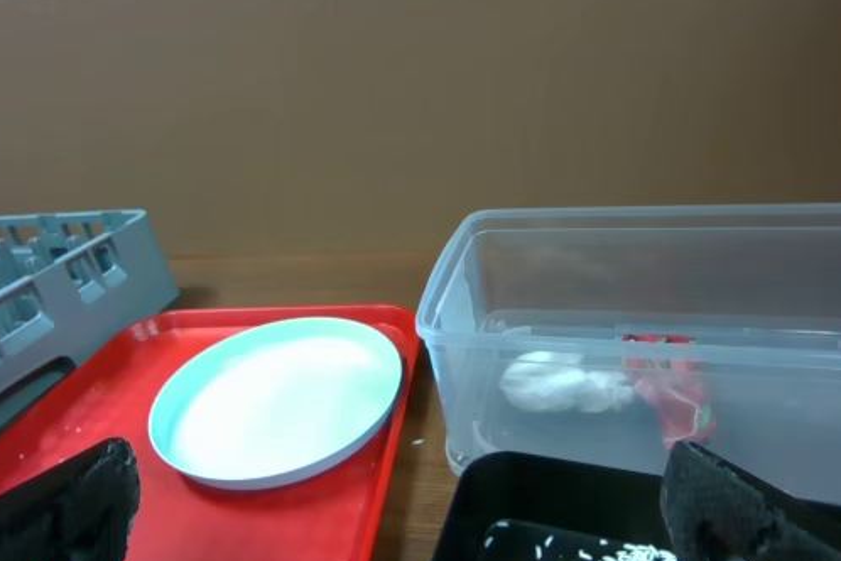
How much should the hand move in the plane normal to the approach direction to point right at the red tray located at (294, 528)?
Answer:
left: 6.1 centimeters and down: 19.2 centimeters
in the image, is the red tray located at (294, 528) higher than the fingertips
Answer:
no
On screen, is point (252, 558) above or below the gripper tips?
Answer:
below
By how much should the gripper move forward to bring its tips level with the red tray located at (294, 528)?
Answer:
about 14.6 centimeters
